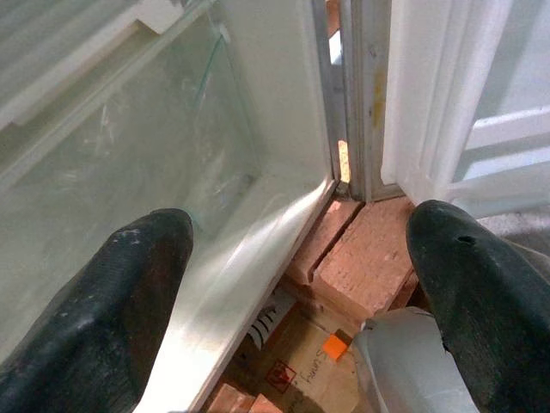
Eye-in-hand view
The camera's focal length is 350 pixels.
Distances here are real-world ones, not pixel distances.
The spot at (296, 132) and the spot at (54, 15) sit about 23.6 cm from each other.
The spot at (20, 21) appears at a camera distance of 21.9 cm.
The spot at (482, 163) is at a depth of 25.8 cm.
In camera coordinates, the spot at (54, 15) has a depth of 22.0 cm.
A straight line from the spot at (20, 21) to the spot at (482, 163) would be 32.6 cm long.
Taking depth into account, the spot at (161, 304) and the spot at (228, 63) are 30.4 cm apart.
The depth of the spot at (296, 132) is 38.8 cm.
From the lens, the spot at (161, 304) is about 7.6 cm away.
